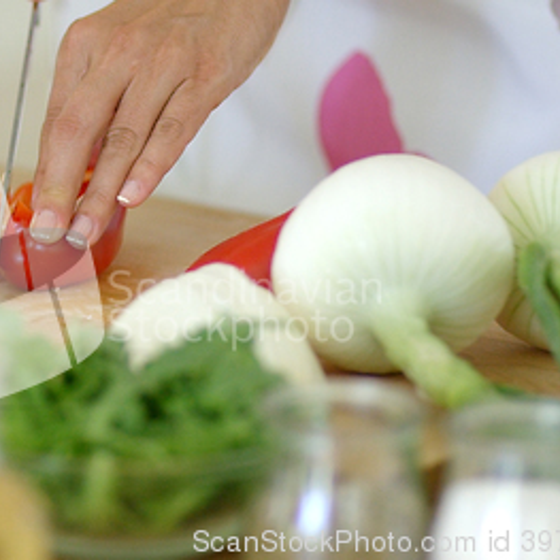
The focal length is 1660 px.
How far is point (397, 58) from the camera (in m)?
1.035
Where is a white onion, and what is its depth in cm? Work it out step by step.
Position in the image: (397, 269)
Endpoints: (307, 196), (484, 388)
Apparent span = √((484 - 307)² + (388 - 196)²) = 261 px
Actual span ≈ 10.4 cm
Distance from the camera = focal length · actual span / apparent span = 1660 · 10.4 / 261 = 66.1 cm
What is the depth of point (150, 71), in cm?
86.0
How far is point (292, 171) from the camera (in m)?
1.105
